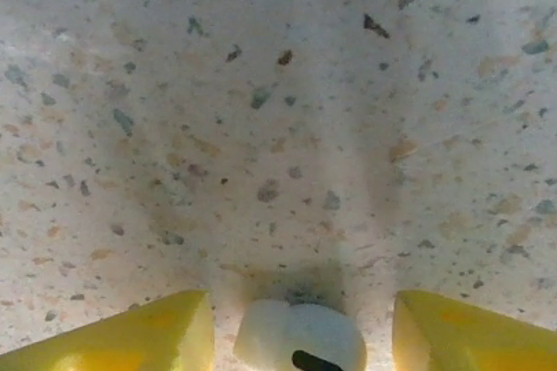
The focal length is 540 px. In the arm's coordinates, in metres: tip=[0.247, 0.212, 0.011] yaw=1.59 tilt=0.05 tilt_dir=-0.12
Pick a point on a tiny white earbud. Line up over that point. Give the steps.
Tiny white earbud: at (296, 355)
Where the gripper would land: (302, 317)
Gap right in the picture ≈ -0.001 m
Gap up in the picture ≈ 0.001 m
Picture right, in the arm's axes = (cos(yaw), sin(yaw)) = (cos(1.59), sin(1.59)) = (-0.019, 1.000)
Picture up, in the arm's axes = (-sin(yaw), cos(yaw)) = (-1.000, -0.019)
Move = gap right × picture right + gap up × picture up = -0.001 × (-0.019, 1.000) + 0.001 × (-1.000, -0.019) = (-0.001, -0.001) m
New position = tip + move = (0.247, 0.212) + (-0.001, -0.001) = (0.246, 0.211) m
Length of the move = √((-0.001)² + (-0.001)²) = 0.001 m
Lined up before moving (within 0.02 m)? 0.001 < 0.02, so yes
